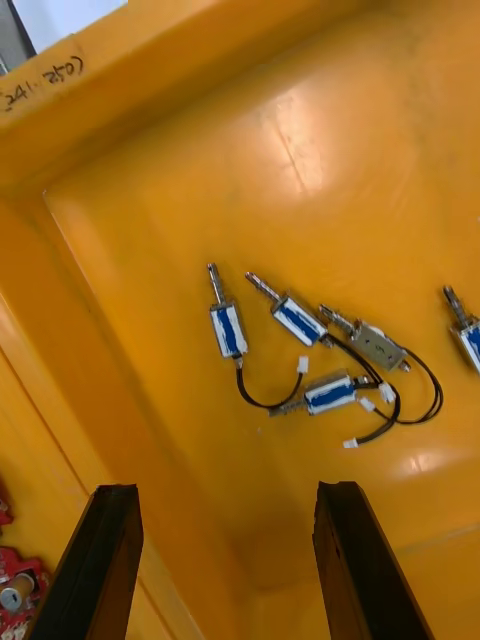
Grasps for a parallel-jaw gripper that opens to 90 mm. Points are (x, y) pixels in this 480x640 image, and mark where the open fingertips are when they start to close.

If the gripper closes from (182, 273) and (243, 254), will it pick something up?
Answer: No

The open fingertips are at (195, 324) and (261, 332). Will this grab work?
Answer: Yes

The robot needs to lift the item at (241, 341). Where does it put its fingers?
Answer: [[192, 317], [255, 299]]

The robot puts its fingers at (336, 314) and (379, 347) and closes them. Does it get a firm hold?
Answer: No

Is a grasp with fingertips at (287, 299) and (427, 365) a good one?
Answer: No

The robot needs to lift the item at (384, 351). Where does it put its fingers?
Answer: [[337, 357], [379, 305]]

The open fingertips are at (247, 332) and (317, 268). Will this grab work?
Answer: No

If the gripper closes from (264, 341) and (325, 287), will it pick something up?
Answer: Yes

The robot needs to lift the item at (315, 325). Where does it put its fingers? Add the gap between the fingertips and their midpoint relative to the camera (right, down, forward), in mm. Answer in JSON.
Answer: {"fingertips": [[258, 326], [308, 279]], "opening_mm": 39, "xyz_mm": [30, -4, 223]}

